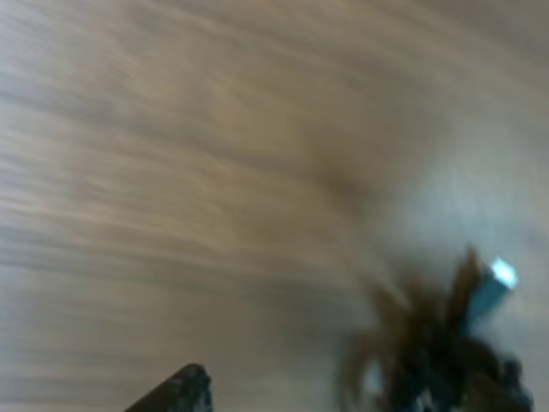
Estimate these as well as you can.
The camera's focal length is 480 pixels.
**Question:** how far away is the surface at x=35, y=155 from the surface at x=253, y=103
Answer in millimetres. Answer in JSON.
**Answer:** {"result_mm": 92}

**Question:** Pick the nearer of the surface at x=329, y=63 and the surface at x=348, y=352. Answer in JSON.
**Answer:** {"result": "surface at x=329, y=63"}

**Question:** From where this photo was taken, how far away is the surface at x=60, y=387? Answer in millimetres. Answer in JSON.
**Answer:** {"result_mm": 231}

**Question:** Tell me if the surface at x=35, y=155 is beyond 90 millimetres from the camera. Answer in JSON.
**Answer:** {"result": true}

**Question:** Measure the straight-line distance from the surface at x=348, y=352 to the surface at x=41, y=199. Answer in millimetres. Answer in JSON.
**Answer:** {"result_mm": 174}

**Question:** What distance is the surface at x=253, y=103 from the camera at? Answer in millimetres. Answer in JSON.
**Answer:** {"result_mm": 223}

